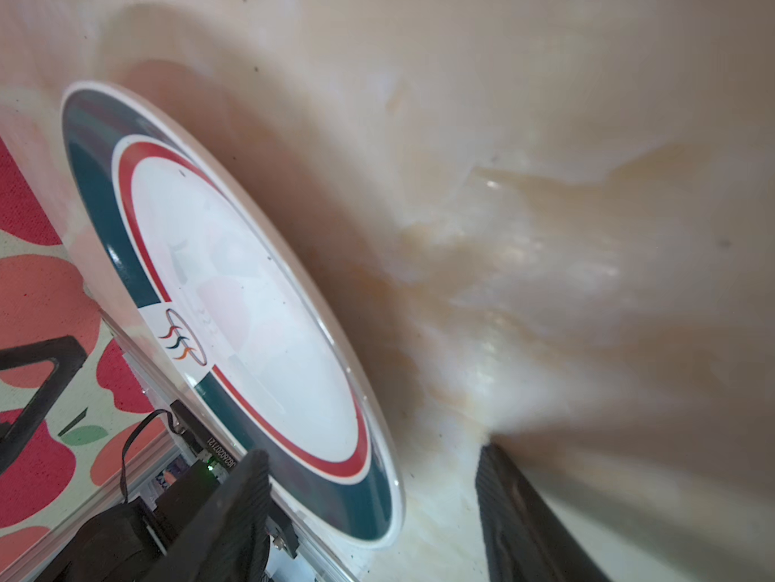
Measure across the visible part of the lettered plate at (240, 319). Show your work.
Real size ≈ 15.6 cm
Opposite edges: (90, 82), (376, 546)
Apparent size = √((376 − 90)² + (546 − 82)²) = 545 px
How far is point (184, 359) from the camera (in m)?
0.210
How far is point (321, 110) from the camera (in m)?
0.077
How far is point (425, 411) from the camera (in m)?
0.107
